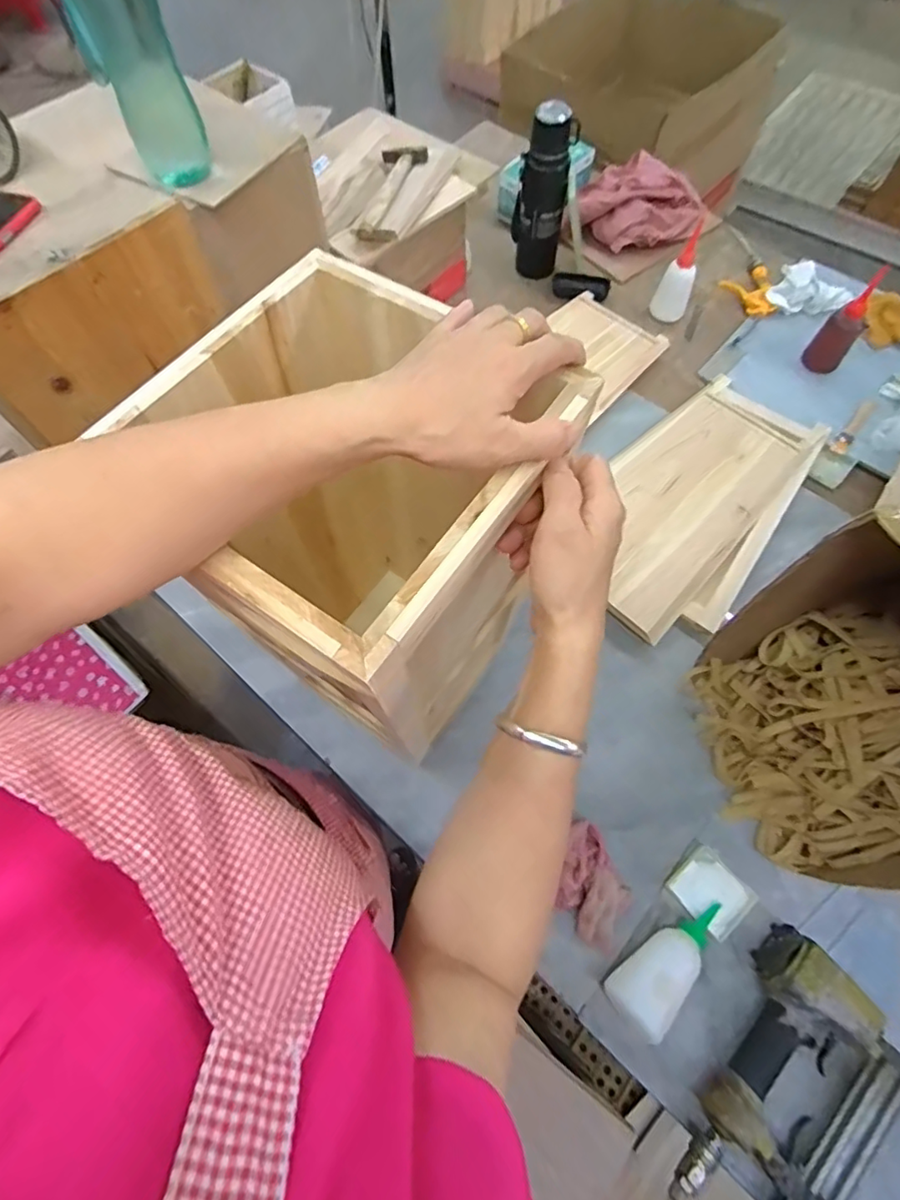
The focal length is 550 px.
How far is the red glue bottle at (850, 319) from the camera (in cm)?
92.9
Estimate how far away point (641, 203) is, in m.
1.070
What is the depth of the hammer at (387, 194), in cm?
85.2
